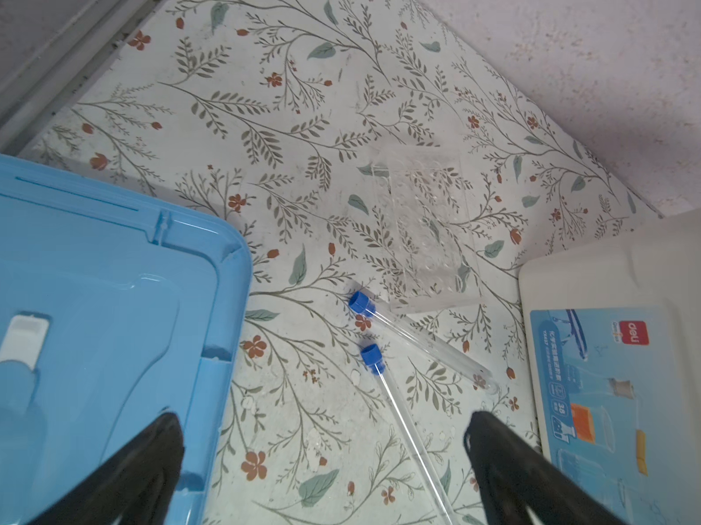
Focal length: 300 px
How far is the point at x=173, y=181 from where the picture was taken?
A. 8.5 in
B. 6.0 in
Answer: A
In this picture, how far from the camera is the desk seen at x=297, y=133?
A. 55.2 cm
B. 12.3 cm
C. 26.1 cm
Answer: C
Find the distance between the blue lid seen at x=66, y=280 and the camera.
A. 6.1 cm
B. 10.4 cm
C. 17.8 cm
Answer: C
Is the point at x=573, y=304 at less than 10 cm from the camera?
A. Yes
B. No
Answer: B
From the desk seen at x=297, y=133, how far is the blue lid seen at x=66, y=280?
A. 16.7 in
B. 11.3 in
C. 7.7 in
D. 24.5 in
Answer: C
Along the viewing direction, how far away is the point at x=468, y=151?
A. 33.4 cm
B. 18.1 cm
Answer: A
